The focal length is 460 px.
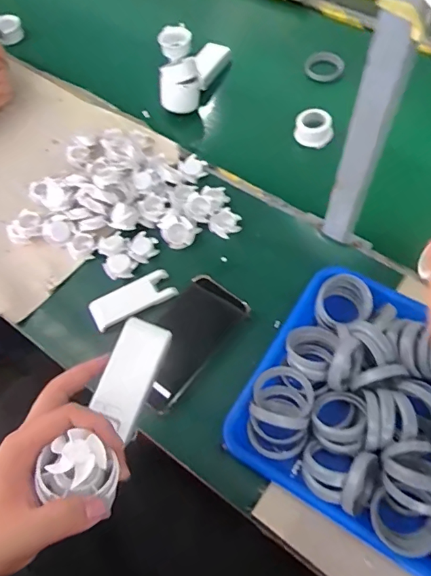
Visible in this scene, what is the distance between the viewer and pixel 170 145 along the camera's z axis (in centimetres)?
68.6

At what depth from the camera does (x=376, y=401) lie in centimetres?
44.9

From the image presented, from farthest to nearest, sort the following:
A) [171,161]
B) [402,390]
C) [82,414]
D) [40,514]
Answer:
[171,161]
[402,390]
[82,414]
[40,514]

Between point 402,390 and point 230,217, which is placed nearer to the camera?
point 402,390

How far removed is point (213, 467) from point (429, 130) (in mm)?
601

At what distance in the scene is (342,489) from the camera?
0.421m

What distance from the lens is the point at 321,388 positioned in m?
0.485

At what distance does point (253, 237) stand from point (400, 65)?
0.286m

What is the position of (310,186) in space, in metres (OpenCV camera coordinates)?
(0.198, -0.210, 0.951)

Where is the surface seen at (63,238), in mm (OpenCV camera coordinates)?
(-207, -67, 623)

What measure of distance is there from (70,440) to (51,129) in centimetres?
57.3

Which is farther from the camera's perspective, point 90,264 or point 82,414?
point 90,264

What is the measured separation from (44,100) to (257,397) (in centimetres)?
61.4

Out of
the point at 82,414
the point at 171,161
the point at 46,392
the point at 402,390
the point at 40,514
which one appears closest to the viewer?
the point at 40,514

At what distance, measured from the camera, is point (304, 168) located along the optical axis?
0.938m

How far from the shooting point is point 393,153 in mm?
727

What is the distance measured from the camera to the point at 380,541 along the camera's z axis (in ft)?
1.360

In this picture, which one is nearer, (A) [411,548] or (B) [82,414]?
(B) [82,414]

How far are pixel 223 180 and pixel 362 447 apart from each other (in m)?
0.397

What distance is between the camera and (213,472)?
1.600ft

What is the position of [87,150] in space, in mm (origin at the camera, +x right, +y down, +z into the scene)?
(-196, -210, 700)

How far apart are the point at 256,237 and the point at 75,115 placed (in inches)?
14.90

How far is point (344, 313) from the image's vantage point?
1.803 feet
